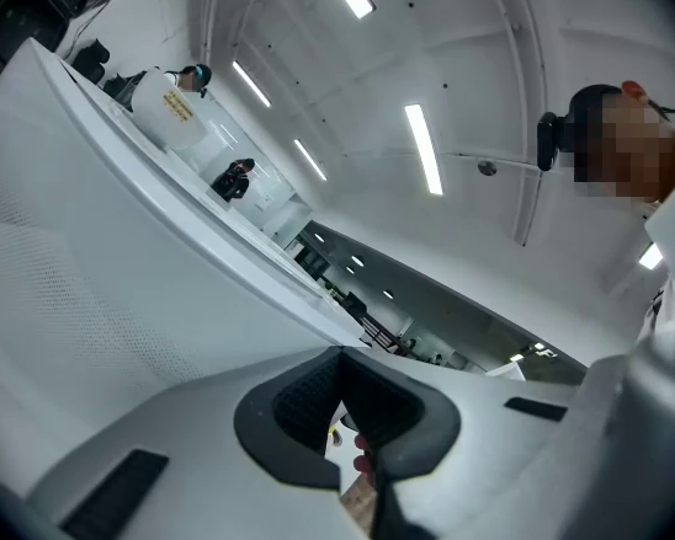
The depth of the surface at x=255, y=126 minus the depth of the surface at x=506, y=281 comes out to 1.6 metres.
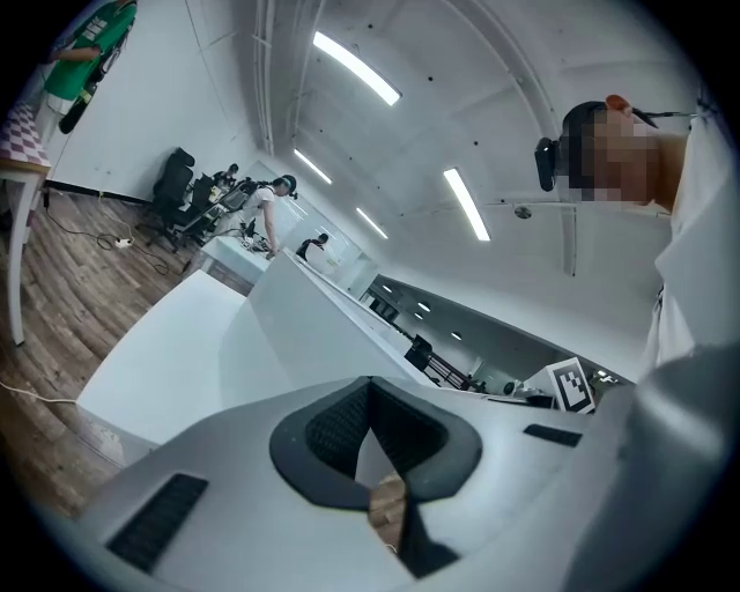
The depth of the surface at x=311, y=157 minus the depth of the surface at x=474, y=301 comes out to 1.0 metres.
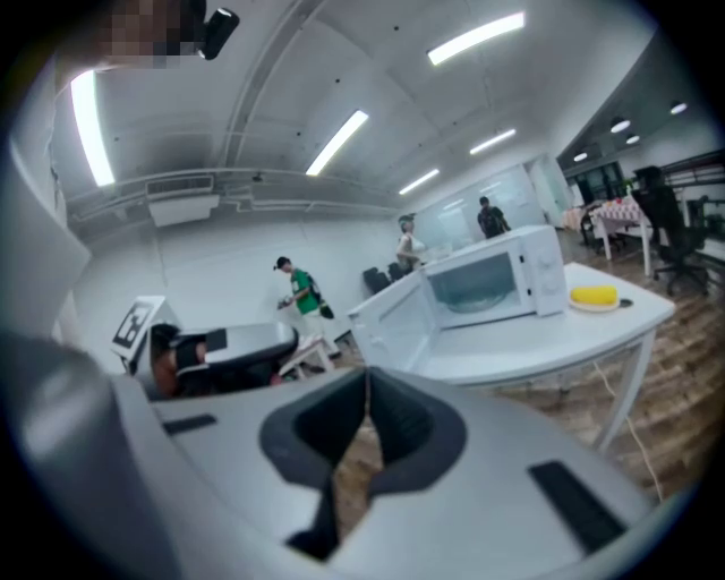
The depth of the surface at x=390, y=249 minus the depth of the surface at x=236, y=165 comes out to 3.4 metres.
